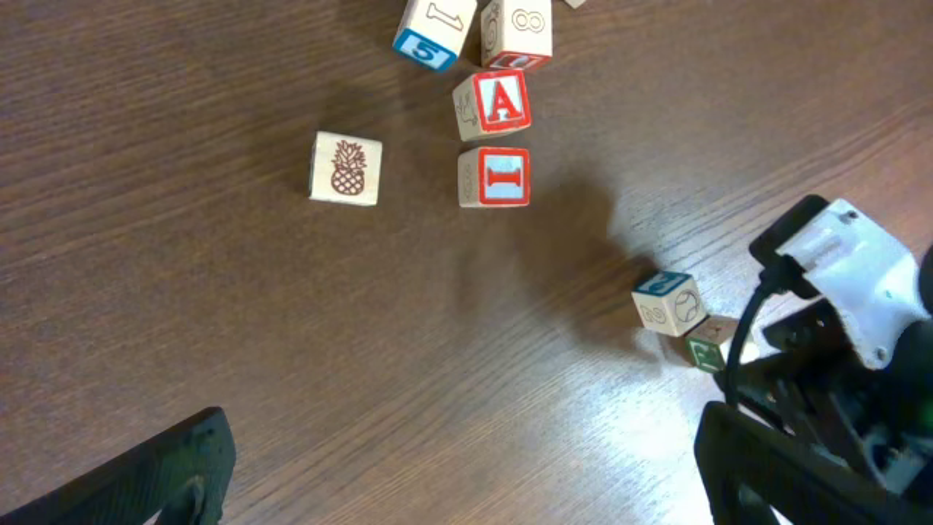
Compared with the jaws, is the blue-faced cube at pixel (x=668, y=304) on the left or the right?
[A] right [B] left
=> A
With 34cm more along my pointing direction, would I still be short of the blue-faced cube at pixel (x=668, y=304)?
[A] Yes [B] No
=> B
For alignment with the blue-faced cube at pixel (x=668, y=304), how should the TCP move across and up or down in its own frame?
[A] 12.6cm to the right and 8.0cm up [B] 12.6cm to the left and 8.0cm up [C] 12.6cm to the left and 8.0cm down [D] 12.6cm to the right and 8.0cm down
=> D
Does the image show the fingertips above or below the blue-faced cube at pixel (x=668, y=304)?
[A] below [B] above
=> A
